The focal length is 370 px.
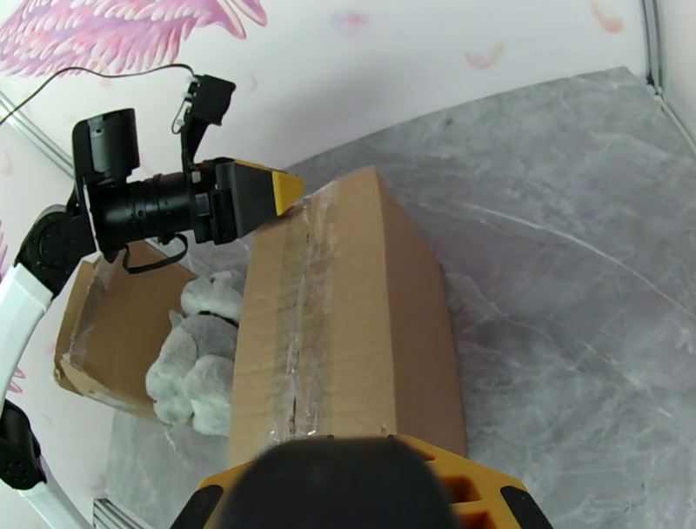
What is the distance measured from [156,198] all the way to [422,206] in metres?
0.32

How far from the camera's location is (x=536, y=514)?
5.0 centimetres

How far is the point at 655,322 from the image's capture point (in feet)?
0.83

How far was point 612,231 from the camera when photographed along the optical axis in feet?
1.05

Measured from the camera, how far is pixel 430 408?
238 mm

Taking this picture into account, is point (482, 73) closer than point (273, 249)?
No

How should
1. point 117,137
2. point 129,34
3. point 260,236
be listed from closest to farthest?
point 117,137 < point 260,236 < point 129,34

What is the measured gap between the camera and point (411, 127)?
1.860 ft

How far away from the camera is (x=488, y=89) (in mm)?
508

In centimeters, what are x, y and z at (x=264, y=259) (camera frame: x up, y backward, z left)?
(0.5, -30.6, 8.0)

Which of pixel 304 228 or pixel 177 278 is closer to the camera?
pixel 304 228

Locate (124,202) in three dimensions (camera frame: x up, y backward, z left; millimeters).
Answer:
(55, -267, 203)

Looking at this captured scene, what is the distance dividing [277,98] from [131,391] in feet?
1.64

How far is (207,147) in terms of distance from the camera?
2.149 ft

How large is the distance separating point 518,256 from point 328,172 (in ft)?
1.19

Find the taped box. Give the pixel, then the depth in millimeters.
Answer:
(348,322), 229 millimeters

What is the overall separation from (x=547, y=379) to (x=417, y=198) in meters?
0.29

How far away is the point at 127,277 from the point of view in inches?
16.19
